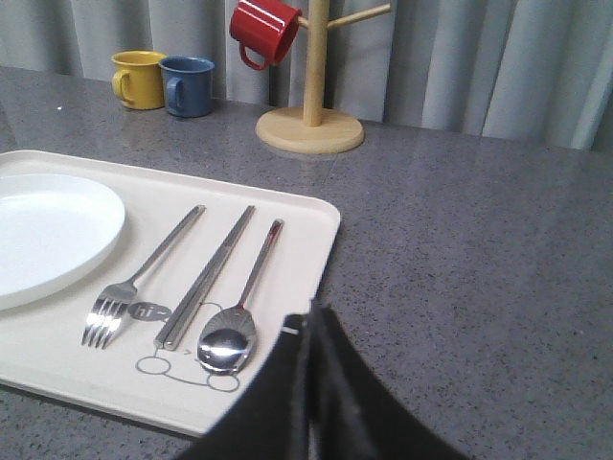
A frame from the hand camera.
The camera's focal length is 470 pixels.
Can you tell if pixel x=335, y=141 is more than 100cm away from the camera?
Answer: no
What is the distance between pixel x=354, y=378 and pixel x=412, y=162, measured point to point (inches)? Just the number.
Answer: 21.1
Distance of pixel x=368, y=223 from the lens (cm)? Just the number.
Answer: 46.3
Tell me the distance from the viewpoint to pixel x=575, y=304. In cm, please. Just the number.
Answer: 37.9
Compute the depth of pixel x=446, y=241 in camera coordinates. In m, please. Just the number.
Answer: 0.445
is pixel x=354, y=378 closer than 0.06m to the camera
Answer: no
